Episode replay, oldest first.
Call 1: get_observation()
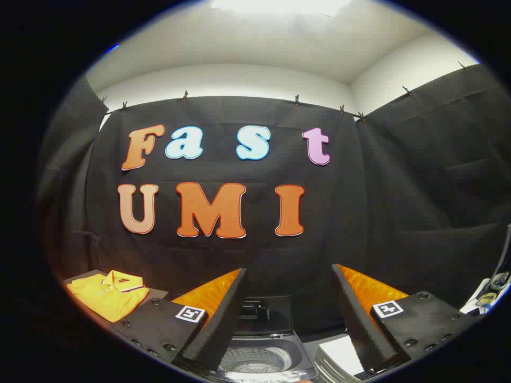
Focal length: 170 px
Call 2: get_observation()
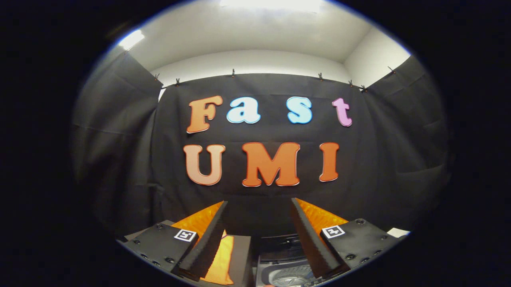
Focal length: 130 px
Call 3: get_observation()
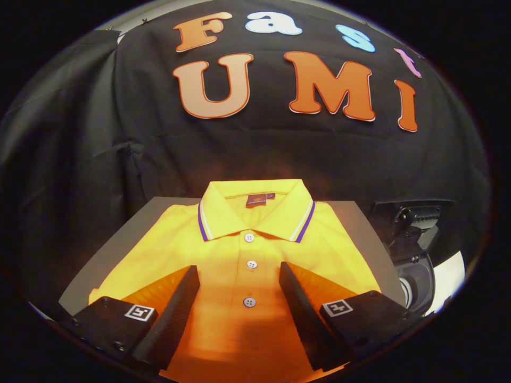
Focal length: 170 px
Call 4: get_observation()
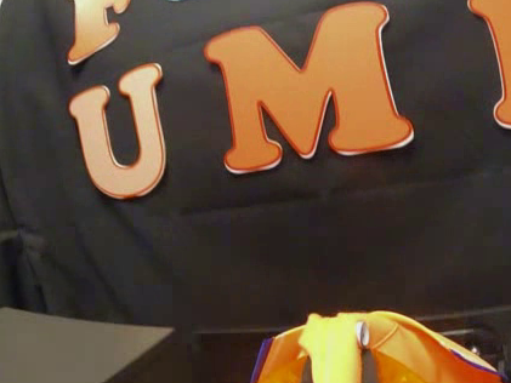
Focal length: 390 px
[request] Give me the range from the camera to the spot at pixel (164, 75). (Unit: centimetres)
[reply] 80.5
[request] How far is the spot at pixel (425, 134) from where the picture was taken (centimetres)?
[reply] 64.7
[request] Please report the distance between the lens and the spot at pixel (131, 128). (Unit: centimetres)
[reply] 85.1
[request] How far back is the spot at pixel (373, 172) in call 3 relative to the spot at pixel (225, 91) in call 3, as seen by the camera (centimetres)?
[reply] 14.1
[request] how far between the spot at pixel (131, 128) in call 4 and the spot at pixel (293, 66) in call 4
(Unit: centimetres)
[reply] 39.5
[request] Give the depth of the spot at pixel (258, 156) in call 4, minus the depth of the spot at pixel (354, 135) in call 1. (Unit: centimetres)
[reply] -29.0
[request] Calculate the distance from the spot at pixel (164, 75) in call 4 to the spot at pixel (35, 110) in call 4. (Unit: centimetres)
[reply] 46.7
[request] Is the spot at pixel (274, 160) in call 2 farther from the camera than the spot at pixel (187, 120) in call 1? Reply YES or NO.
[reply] NO
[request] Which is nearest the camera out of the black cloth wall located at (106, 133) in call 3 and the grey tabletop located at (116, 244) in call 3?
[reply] grey tabletop
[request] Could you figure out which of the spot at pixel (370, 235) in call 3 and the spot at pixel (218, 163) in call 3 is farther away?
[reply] spot at pixel (218, 163) in call 3
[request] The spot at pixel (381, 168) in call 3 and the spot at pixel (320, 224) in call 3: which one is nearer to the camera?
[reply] spot at pixel (320, 224) in call 3
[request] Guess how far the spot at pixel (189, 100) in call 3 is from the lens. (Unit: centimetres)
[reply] 53.1
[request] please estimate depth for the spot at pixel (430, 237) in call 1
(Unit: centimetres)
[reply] 48.9
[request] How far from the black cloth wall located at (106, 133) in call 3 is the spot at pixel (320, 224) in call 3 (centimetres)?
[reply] 78.8
